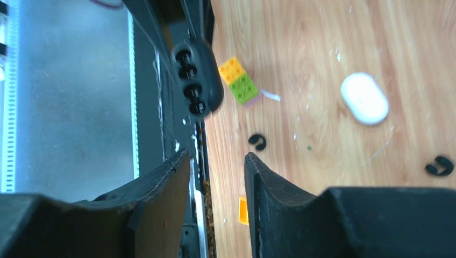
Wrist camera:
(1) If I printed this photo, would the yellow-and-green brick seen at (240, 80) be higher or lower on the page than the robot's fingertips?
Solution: Higher.
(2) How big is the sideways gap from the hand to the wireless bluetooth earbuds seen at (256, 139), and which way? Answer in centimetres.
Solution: Right by 5.0 centimetres.
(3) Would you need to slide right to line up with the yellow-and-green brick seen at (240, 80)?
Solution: Yep.
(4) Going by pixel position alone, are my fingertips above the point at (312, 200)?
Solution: Yep.
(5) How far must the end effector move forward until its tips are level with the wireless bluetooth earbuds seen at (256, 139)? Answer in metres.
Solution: 0.122 metres.
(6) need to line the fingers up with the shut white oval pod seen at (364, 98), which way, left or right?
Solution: Right.
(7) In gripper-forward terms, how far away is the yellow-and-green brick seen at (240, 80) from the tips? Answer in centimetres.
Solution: 17.2 centimetres.
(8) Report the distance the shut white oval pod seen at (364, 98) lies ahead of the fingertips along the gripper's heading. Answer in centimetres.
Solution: 12.7 centimetres.
